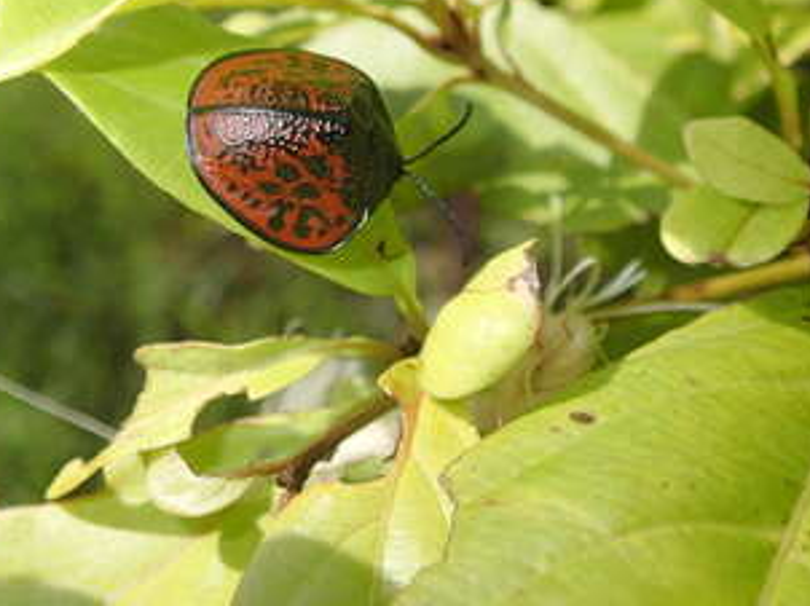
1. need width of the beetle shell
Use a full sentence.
To fit around the beetle shell, the fingers should spread 0.4 inches.
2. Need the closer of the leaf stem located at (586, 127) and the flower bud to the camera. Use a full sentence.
Looking at the leaf stem located at (586, 127) and the flower bud, the camera sits closer to the flower bud.
